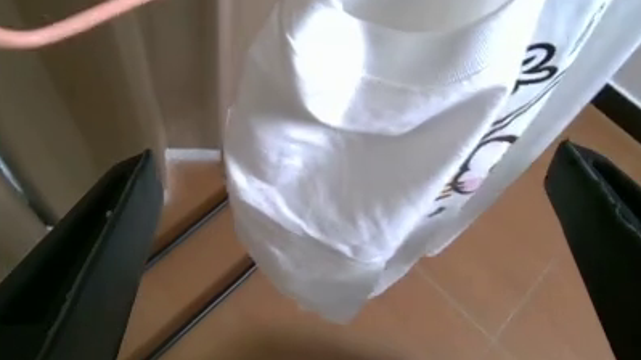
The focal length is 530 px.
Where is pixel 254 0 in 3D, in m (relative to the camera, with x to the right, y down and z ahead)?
(-0.112, -0.301, 0.875)

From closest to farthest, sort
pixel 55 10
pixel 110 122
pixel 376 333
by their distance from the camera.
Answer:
pixel 55 10 < pixel 110 122 < pixel 376 333

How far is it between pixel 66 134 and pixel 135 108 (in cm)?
11.8

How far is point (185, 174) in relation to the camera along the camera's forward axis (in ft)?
4.03

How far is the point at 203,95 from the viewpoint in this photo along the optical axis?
103.4 centimetres

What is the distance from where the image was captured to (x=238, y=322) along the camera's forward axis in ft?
3.65

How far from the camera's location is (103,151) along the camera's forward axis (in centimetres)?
91.6

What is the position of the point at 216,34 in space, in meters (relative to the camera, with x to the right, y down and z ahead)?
(-0.181, -0.249, 0.892)

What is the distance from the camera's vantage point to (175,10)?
78.5 cm

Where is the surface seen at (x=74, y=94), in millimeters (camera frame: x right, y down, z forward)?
(-364, -127, 761)

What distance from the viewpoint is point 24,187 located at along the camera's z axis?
2.675 ft

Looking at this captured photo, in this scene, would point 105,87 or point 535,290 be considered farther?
point 535,290

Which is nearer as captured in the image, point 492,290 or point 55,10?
point 55,10

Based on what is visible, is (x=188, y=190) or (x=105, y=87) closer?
(x=105, y=87)

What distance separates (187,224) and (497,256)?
2.485ft

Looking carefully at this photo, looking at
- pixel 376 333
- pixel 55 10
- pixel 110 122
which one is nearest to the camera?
pixel 55 10

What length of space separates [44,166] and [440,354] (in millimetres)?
891

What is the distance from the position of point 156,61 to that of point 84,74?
146mm

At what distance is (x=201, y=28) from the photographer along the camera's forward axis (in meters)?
0.85

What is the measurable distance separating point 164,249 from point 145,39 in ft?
1.64

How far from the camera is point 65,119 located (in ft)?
2.59

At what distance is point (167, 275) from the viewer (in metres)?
1.12

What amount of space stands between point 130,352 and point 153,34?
638mm
